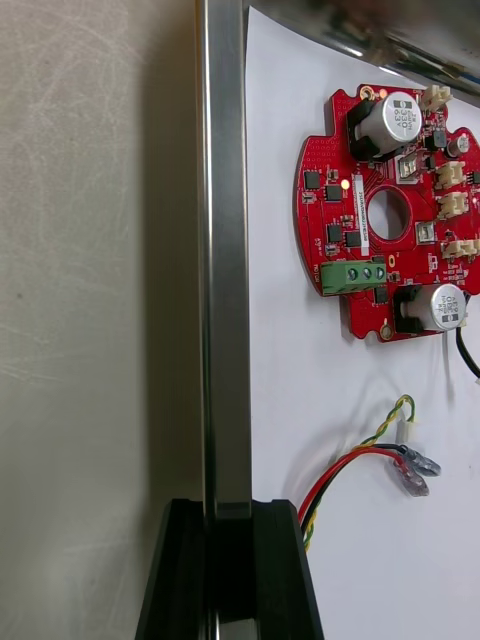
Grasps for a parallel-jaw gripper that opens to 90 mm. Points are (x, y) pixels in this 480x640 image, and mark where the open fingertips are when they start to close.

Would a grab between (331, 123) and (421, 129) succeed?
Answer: Yes

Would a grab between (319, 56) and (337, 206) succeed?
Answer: No

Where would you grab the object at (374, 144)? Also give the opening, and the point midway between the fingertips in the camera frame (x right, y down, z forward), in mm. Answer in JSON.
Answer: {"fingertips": [[328, 127], [423, 134]], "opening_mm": 38, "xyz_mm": [50, -65, 134]}

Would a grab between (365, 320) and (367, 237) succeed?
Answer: Yes

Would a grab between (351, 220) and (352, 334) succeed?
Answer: Yes

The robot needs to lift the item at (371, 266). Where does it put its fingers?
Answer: [[350, 231], [350, 325]]

